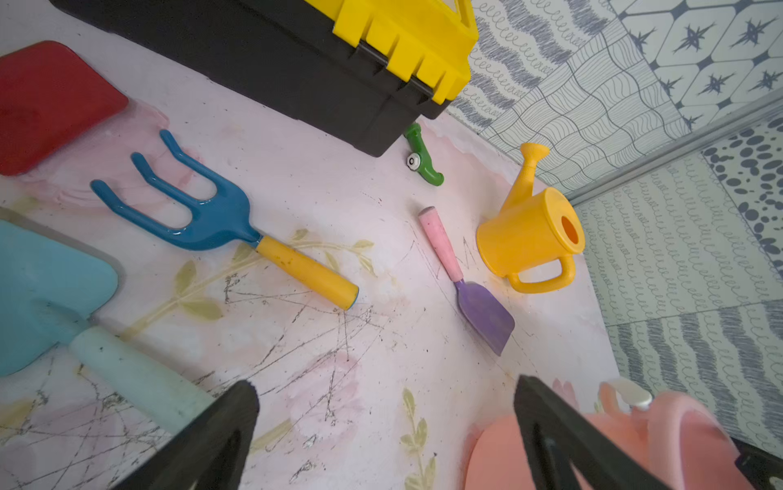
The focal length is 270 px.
Prompt: If every pixel's x is replaced by image width minus x, does the blue rake seen at (218,223) then sit to the right or left of the yellow watering can seen at (534,233)?
(A) right (B) left
Response: A

Prompt: If the rule is 'grab the blue rake seen at (218,223) unless it is farther from the camera than the yellow watering can seen at (534,233)', should the blue rake seen at (218,223) be grabbed?
(A) no (B) yes
Response: B

Prompt: If a person has spotted the yellow watering can seen at (534,233), is looking leftward in the picture the right advice for finding the blue rake seen at (218,223)?
(A) no (B) yes
Response: B

